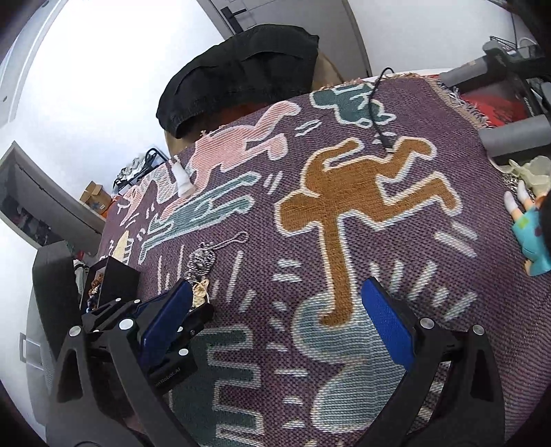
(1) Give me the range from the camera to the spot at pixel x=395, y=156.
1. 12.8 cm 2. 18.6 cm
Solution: 2
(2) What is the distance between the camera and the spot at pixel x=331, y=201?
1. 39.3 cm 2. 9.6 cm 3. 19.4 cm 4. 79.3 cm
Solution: 3
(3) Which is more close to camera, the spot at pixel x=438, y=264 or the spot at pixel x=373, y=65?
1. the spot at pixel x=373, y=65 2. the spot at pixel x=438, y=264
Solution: 2
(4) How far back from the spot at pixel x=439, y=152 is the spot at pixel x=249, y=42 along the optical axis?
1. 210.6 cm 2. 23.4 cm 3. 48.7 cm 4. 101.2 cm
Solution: 2
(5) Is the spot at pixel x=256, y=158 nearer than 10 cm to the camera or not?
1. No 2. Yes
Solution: 1
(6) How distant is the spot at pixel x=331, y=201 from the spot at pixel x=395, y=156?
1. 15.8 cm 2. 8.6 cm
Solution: 2
